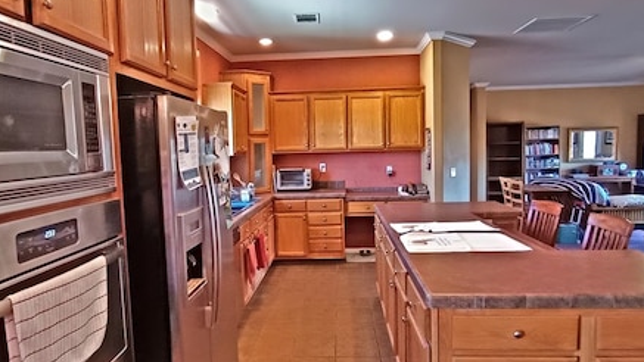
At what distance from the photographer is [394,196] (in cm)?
558

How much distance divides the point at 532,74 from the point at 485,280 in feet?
26.3

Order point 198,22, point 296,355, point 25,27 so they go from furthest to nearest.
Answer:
point 198,22, point 296,355, point 25,27

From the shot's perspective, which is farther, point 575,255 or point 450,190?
point 450,190

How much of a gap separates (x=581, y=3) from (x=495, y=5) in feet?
2.67

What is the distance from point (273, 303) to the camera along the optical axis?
4233 millimetres

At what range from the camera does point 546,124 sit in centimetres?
1028

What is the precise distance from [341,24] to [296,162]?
212 cm

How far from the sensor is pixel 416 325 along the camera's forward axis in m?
1.95

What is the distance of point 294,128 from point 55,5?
4.64m

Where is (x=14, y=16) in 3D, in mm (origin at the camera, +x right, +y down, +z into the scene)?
(-767, -409, 1073)

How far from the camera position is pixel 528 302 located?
1587mm

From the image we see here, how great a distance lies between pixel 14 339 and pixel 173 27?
1.64 m

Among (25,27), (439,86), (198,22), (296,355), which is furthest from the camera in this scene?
(439,86)

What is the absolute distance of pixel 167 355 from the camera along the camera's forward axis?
5.84 feet

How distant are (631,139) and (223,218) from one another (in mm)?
11009

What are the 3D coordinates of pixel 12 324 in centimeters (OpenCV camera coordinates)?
(-69, 32, 96)

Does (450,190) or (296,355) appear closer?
(296,355)

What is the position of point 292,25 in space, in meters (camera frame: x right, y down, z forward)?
(-0.31, -1.62, 4.62)

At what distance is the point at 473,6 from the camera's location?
4.18m

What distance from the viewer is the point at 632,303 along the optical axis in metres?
1.59

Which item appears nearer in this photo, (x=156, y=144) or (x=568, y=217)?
(x=156, y=144)

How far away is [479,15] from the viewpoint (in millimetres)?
4465
